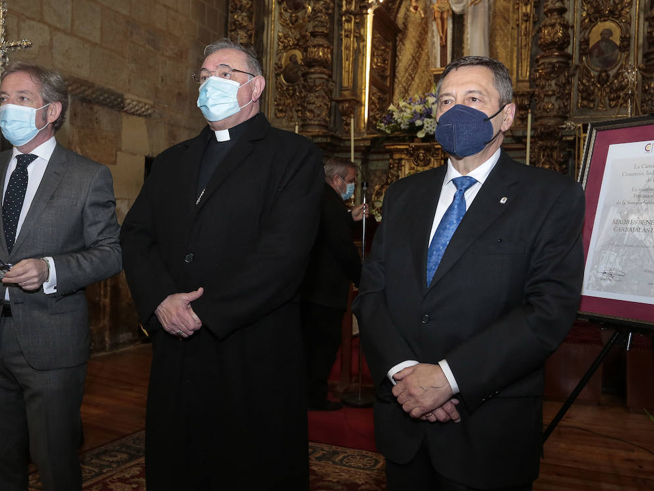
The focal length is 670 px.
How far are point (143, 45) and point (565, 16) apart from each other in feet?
14.4

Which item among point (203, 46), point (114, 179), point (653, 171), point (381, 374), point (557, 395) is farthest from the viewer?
point (203, 46)

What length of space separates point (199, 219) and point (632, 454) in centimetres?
307

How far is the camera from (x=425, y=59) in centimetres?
854

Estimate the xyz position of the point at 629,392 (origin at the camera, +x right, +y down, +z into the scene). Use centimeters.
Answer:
(214, 104, 494)

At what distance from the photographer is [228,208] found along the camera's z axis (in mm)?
2005

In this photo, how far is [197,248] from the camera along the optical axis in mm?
1997

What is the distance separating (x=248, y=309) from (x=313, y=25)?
6483 mm

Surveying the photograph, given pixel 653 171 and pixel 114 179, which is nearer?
pixel 653 171

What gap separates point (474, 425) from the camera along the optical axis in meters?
1.69

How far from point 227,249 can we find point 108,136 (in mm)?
4895

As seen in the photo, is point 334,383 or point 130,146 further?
point 130,146

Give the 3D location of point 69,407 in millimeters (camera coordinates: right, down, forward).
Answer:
(-826, 518, 2103)

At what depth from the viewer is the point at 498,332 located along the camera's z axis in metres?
1.65

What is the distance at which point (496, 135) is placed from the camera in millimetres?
1872

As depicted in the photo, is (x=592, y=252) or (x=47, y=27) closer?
(x=592, y=252)

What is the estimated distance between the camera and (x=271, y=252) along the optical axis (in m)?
1.93

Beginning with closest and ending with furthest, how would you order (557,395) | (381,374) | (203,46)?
(381,374)
(557,395)
(203,46)

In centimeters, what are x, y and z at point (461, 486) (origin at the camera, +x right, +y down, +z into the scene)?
(33, 60, 169)

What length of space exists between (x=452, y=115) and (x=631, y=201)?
99 cm

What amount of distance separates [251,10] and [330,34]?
113 centimetres

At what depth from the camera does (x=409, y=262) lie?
185 cm

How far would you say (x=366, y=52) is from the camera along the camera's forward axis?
792 centimetres
